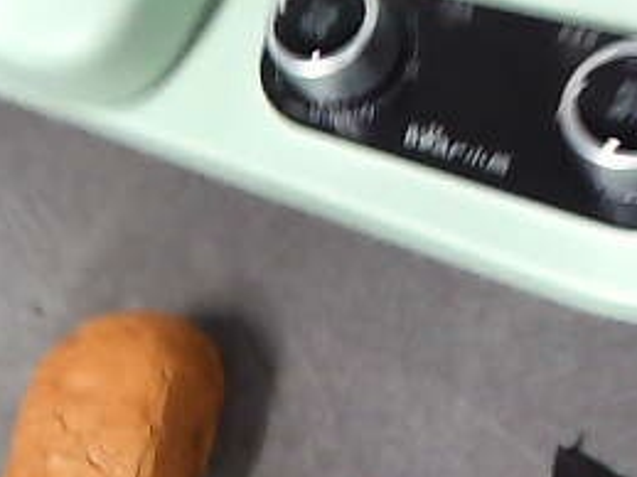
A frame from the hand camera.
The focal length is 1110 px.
1. Measure how far the surface at (633, 50) and the surface at (205, 345) are from each other. Report lengths in mm. Answer in JSON.
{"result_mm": 152}
2. Estimate how far the surface at (591, 207) lies from the potato at (111, 456) in the physical scene. Report lengths in mm. Answer in JSON.
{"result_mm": 147}
3. Say the depth of the surface at (247, 146). Report lengths in mm. Answer in JSON.
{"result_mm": 320}
4. Distance of the potato at (111, 456) from the lens, in mm? Answer in JSON.
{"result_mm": 312}
5. Please tell me the depth of the surface at (205, 345) as seen from the camera. Report lengths in mm. Answer in JSON.
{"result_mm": 342}
6. Along the viewing direction, how far away is the surface at (392, 185), in mm? Answer in JSON.
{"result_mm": 300}
7. I'd like to know the distance between the surface at (564, 399) and the surface at (274, 404). Report lengths in mm. Answer in JSON.
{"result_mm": 88}
